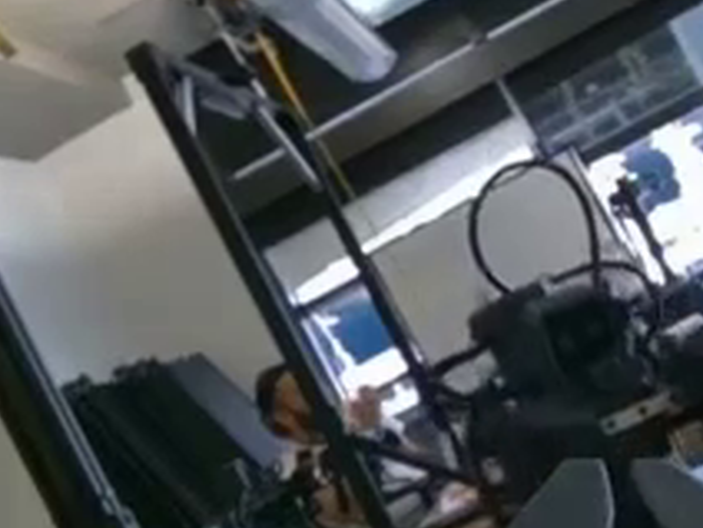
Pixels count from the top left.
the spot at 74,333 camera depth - 150 inches
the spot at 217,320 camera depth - 147 inches
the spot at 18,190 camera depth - 155 inches
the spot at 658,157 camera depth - 159 inches
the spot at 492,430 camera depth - 22 inches
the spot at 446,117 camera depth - 169 inches
